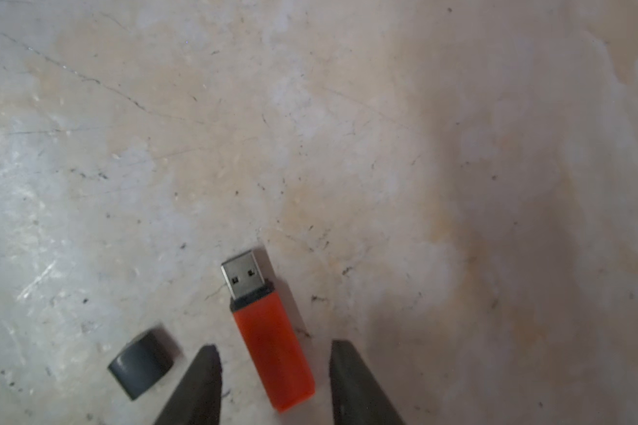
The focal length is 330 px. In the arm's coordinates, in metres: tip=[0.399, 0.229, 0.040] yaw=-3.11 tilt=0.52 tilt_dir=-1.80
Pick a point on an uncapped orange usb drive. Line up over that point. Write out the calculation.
Uncapped orange usb drive: pixel (274, 365)
Where the gripper would land: (266, 342)
Error right in the picture ≈ 0.004 m
Error up in the picture ≈ -0.008 m
Picture right, in the arm's axes = (cos(yaw), sin(yaw)) = (cos(-3.11), sin(-3.11)) = (-1.000, -0.032)
Picture up, in the arm's axes = (-sin(yaw), cos(yaw)) = (0.032, -1.000)
Move = error right × picture right + error up × picture up = 0.004 × (-1.000, -0.032) + (-0.008) × (0.032, -1.000) = (-0.004, 0.008) m
New position = tip + move = (0.399, 0.229) + (-0.004, 0.008) = (0.395, 0.237) m
Length of the move = √((-0.004)² + 0.008²) = 0.009 m
Already lined up (within 0.02 m)? 0.009 < 0.02, so yes
